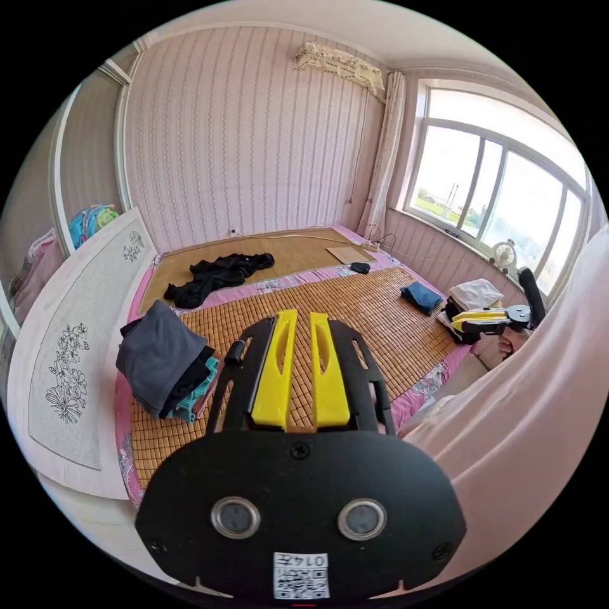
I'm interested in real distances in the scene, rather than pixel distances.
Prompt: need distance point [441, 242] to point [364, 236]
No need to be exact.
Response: approximately 104 cm

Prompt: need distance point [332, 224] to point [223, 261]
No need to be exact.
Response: approximately 167 cm

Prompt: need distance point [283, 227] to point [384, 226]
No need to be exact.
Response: approximately 143 cm

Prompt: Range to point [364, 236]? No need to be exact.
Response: approximately 230 cm

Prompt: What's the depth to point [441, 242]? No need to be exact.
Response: approximately 162 cm

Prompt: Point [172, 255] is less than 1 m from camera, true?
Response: no

